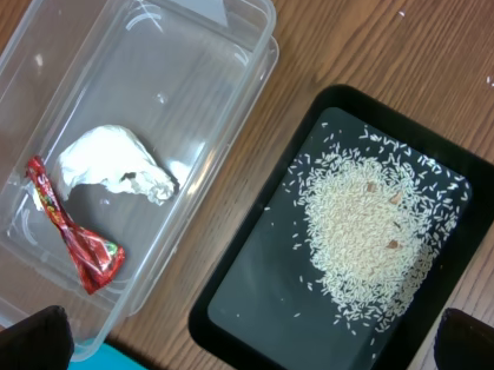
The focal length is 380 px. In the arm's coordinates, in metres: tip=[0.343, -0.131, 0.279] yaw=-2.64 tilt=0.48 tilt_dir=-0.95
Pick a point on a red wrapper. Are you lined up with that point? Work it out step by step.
Red wrapper: pixel (98, 255)
Going straight down, the gripper lands at: (270, 237)
Offset right in the image ~ -0.168 m
Offset up in the image ~ -0.020 m
Image right, in the arm's axes = (cos(yaw), sin(yaw)) = (cos(-2.64), sin(-2.64)) = (-0.877, -0.481)
Image up, in the arm's axes = (-sin(yaw), cos(yaw)) = (0.481, -0.877)
Move = offset right * image right + offset up * image up = -0.168 * (-0.877, -0.481) + (-0.020) * (0.481, -0.877) = (0.138, 0.098) m
New position = tip + move = (0.343, -0.131) + (0.138, 0.098) = (0.481, -0.033) m
Distance to move = sqrt(0.138**2 + 0.098**2) = 0.169 m
Lined up (within 0.02 m)? 0.169 >= 0.02, so no
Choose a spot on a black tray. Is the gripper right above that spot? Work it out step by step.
Black tray: pixel (316, 362)
Going straight down, the gripper lands at: (270, 237)
Offset right in the image ~ 0.046 m
Offset up in the image ~ -0.121 m
Image right, in the arm's axes = (cos(yaw), sin(yaw)) = (cos(-2.64), sin(-2.64)) = (-0.877, -0.481)
Image up, in the arm's axes = (-sin(yaw), cos(yaw)) = (0.481, -0.877)
Move = offset right * image right + offset up * image up = 0.046 * (-0.877, -0.481) + (-0.121) * (0.481, -0.877) = (-0.099, 0.084) m
New position = tip + move = (0.343, -0.131) + (-0.099, 0.084) = (0.244, -0.047) m
Distance to move = sqrt((-0.099)**2 + 0.084**2) = 0.130 m
Lined up (within 0.02 m)? 0.130 >= 0.02, so no
